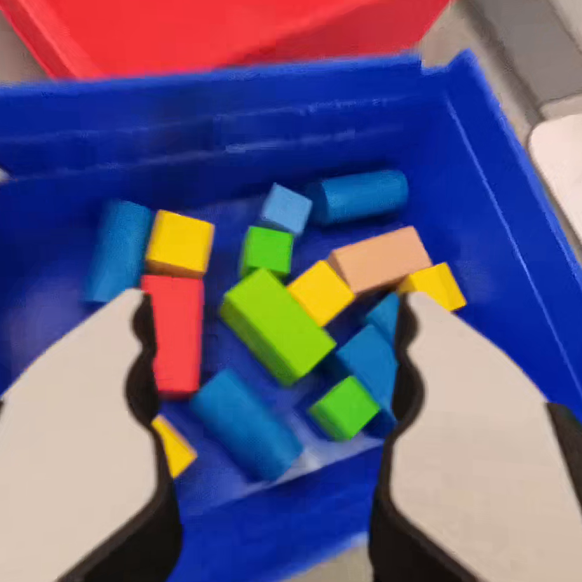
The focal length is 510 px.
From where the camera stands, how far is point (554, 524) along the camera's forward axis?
0.07 meters

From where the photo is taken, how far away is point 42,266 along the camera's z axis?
0.28 m

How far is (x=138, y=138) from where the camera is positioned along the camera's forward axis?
0.846 ft

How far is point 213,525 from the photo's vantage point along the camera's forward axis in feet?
0.81

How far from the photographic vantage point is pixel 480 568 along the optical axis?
0.06 metres

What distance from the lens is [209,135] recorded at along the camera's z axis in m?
0.28

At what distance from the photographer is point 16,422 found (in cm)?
8.2

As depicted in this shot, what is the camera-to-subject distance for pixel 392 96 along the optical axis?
30.4 centimetres
